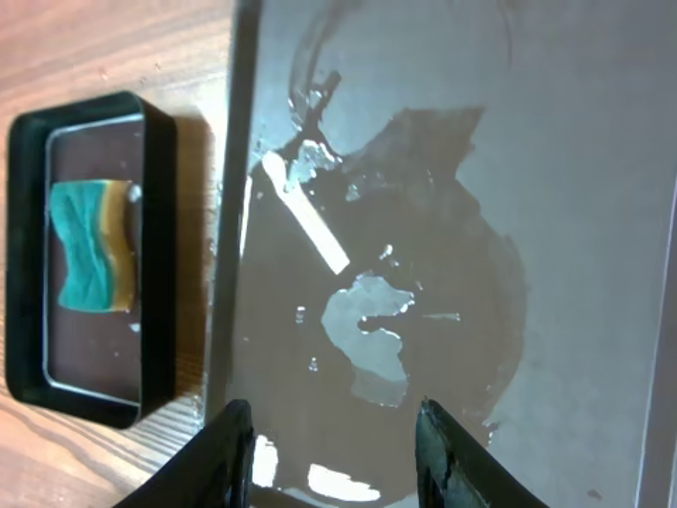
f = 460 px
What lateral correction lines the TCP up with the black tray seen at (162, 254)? 0.142 m left
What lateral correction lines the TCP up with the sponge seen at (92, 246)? 0.206 m left
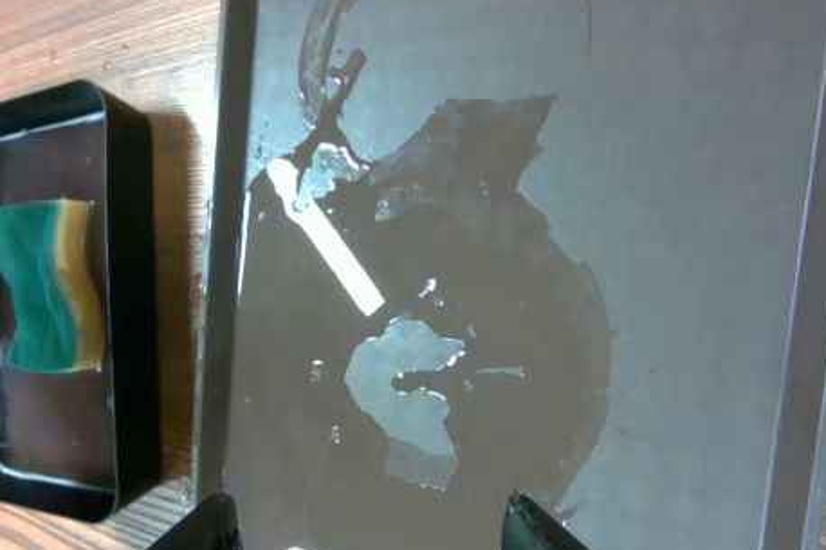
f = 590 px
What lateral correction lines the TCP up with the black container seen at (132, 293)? 0.148 m left
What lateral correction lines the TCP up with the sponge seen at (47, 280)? 0.211 m left
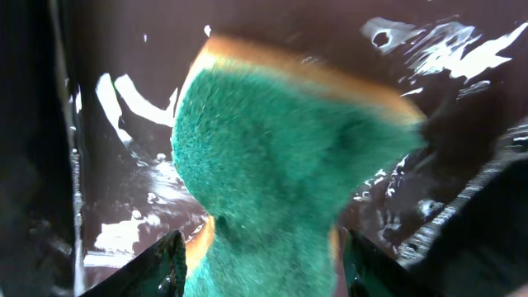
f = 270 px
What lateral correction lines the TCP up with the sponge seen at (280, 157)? 0.006 m right
